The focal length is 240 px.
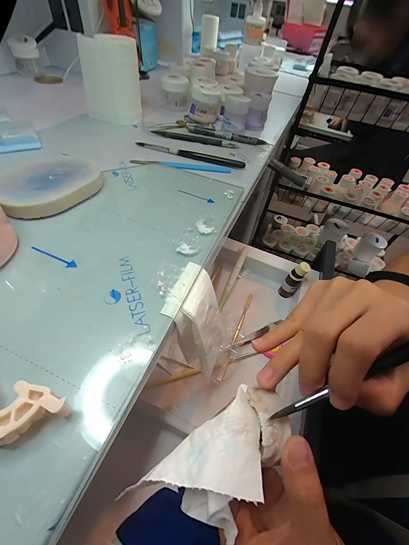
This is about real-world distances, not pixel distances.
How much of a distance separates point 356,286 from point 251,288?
27.9cm

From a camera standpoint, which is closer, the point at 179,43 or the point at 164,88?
the point at 164,88

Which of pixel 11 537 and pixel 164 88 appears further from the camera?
pixel 164 88

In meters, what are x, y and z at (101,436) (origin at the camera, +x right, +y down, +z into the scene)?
(-0.057, 0.091, 0.132)

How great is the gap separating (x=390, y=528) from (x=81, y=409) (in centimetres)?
25.3

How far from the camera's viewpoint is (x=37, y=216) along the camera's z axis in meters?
0.23

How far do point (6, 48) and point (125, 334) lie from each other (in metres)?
0.72

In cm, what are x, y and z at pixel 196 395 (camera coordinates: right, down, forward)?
(-1.0, 15.9, 31.3)

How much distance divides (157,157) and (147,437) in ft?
1.18

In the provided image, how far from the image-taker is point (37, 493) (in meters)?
0.12

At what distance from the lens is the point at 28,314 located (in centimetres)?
17.4

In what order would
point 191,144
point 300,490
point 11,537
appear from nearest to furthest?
point 11,537 → point 300,490 → point 191,144

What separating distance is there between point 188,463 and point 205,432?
0.73 inches

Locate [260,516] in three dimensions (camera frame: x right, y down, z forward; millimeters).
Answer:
(38, 165, 163)

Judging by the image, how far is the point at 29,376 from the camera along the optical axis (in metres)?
0.15

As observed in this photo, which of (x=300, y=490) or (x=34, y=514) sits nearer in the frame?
(x=34, y=514)

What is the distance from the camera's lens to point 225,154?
390 mm

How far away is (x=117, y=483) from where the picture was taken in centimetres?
24.1

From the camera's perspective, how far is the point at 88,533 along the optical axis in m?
0.21

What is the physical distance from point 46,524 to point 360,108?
803 mm

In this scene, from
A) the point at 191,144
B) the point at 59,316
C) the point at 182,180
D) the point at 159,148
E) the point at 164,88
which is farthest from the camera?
the point at 164,88

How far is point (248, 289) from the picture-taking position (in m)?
0.43

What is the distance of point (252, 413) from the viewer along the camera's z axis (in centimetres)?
15.7
